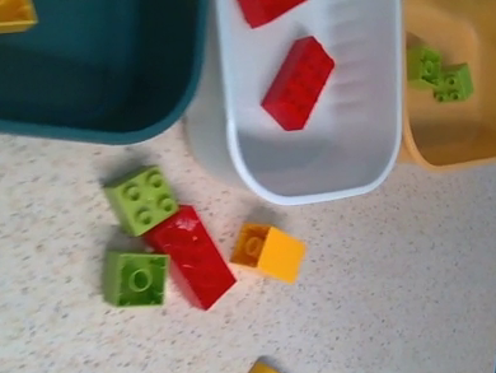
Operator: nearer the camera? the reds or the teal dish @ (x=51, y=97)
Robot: The teal dish.
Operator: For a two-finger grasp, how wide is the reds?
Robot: 4 centimeters.
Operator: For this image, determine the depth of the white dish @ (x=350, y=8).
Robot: 38 centimeters.
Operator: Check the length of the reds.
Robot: 7 centimeters.
